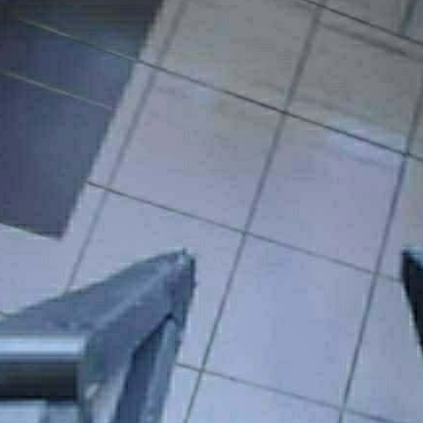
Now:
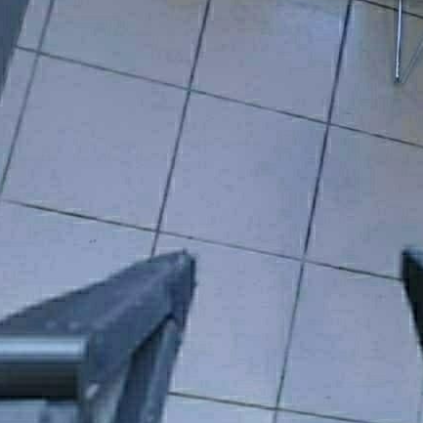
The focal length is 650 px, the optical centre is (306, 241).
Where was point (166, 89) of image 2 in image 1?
[222, 235]
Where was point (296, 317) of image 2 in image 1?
out of view
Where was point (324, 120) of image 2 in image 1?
[373, 273]
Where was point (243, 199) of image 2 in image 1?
[288, 348]
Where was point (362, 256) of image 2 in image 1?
[403, 414]
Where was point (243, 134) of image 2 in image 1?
[293, 283]
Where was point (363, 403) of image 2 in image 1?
out of view
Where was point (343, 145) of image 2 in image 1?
[389, 299]
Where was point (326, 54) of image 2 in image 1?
[378, 209]
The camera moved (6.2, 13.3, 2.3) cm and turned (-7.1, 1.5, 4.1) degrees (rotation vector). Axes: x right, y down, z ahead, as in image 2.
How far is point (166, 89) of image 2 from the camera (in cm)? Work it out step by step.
Match in image 1: (222, 235)
Lens distortion: small
Corrected for the turn = (222, 235) rotated by (7.1, -1.5, -4.1) degrees = (201, 161)
Disparity in y = 161 − 89 = 72 px
Pixels from centre = 161 − 241 = -80 px
Depth = (focal length × move down − pixels from centre × move ahead) / disparity = (650 × 13.3 − (-80) × 2.3) / 72 = (8645 − (-184)) / 72 = 8829 / 72 = 122.6 cm
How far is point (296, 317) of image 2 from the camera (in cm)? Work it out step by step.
Match in image 1: out of view, so can't triangulate
Depth by eye ≈ 122.8 cm
